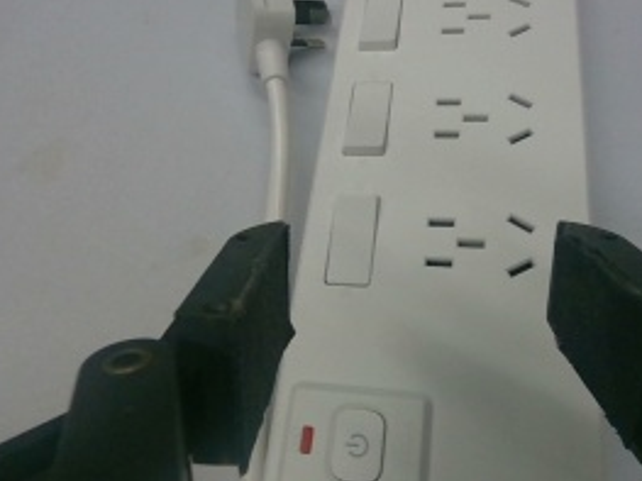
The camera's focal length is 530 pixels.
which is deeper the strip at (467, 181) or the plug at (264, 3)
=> The plug.
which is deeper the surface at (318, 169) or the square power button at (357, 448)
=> The surface at (318, 169).
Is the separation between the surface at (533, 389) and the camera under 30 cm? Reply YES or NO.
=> YES.
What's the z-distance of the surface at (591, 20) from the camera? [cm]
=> 20.4 cm.
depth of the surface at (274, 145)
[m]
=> 0.193 m.
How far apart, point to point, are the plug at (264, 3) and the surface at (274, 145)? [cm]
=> 5.5 cm.
